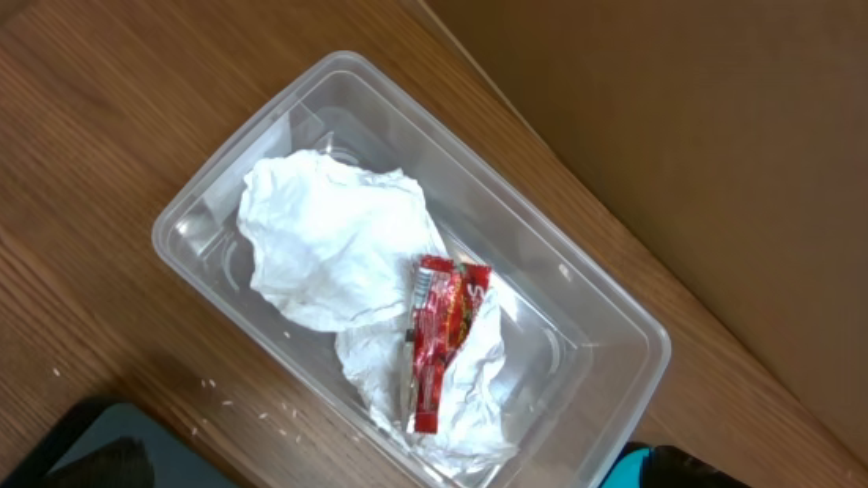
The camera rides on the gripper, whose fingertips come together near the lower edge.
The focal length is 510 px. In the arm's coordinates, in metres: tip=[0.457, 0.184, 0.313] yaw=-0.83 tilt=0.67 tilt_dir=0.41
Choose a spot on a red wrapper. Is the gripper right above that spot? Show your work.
Red wrapper: pixel (435, 340)
Spot straight below the gripper: (295, 394)
Offset right in the picture ~ 0.100 m
Offset up in the picture ~ 0.041 m
Picture right, in the arm's axes = (cos(yaw), sin(yaw)) = (cos(-0.83), sin(-0.83)) = (0.675, -0.738)
Picture up, in the arm's axes = (-sin(yaw), cos(yaw)) = (0.738, 0.675)
Move = offset right * picture right + offset up * picture up = 0.100 * (0.675, -0.738) + 0.041 * (0.738, 0.675) = (0.098, -0.046) m
New position = tip + move = (0.457, 0.184) + (0.098, -0.046) = (0.555, 0.138) m
Distance to move = sqrt(0.098**2 + (-0.046)**2) = 0.108 m
Lined up (within 0.02 m)? 0.108 >= 0.02, so no
